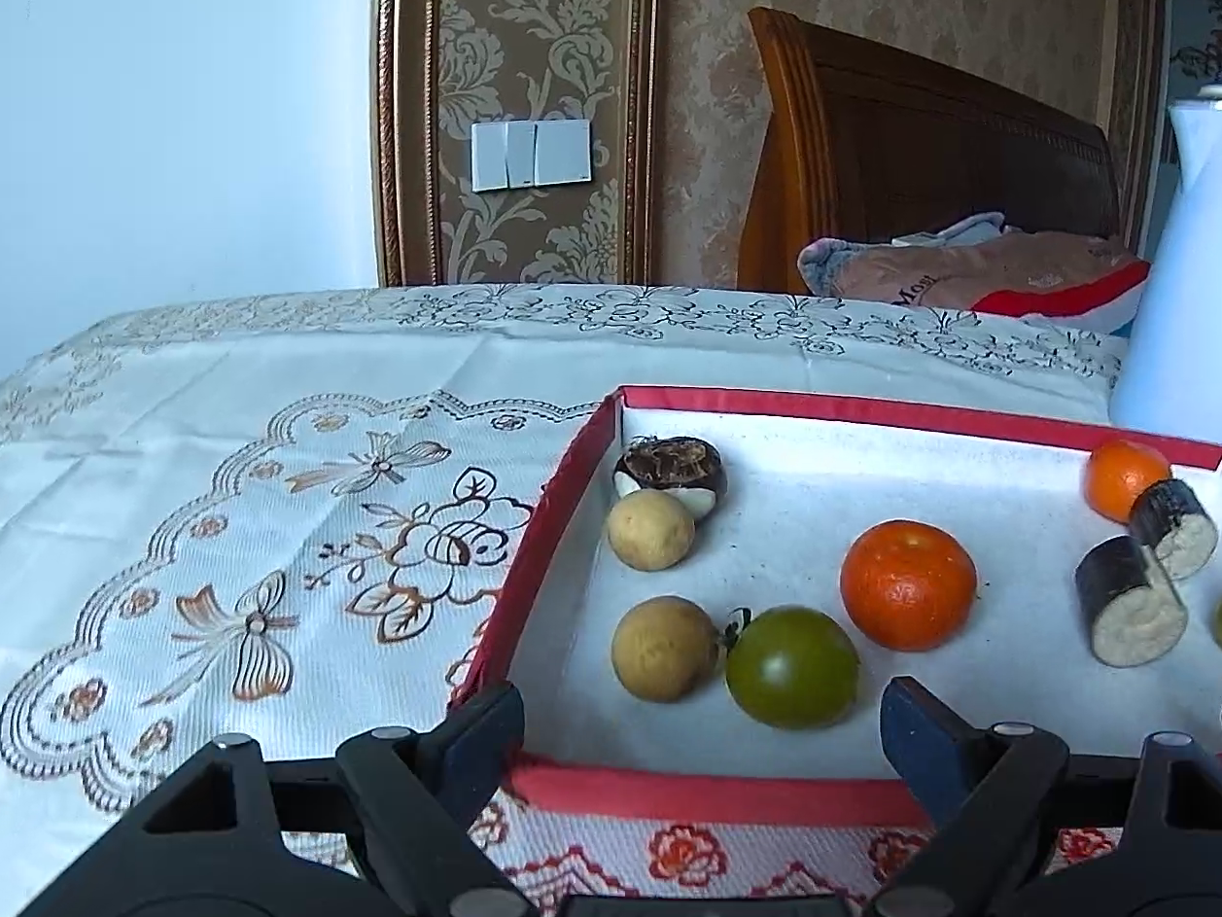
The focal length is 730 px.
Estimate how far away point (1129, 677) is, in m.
0.214
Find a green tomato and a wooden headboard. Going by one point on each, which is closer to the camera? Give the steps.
Green tomato: pixel (794, 668), depth ≈ 18.0 cm
Wooden headboard: pixel (881, 141), depth ≈ 119.7 cm
Comparison: 18.0 < 119.7
Answer: green tomato
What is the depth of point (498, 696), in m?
0.127
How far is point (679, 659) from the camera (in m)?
0.191
